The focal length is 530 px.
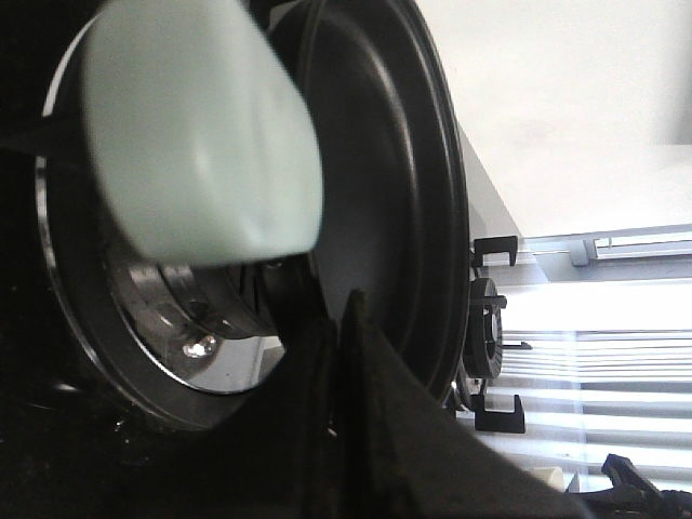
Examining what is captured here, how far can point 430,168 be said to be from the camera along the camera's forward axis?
0.27 m

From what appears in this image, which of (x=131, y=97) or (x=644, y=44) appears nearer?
(x=131, y=97)

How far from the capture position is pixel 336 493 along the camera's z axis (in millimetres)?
84

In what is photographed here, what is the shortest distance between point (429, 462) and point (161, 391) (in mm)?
147

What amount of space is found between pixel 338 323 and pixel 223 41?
0.456ft

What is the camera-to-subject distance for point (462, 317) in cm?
25.2

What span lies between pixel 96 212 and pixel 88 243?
0.034ft

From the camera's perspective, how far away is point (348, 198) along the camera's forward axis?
8.96 inches

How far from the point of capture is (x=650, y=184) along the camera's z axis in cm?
89.1

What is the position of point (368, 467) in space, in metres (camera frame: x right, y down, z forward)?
(0.003, 0.031, 0.072)

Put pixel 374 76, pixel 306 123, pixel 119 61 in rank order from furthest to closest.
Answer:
pixel 374 76, pixel 306 123, pixel 119 61

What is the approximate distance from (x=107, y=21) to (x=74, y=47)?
10.2cm

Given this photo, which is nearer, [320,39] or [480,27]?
[320,39]

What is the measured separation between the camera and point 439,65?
25.3 centimetres

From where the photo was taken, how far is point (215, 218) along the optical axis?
89 millimetres

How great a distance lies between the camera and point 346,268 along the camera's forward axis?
225mm

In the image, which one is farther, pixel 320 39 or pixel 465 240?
pixel 465 240

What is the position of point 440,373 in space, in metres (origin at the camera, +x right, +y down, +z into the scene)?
(0.042, 0.061, 0.236)

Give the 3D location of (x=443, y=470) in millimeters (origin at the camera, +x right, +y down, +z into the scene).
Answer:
(12, 28, 64)

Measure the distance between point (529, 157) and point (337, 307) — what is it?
0.69 metres

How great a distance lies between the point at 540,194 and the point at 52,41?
930 mm

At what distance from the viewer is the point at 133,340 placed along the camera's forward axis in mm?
178

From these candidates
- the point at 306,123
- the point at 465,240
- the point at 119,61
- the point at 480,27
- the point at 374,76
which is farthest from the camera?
the point at 480,27
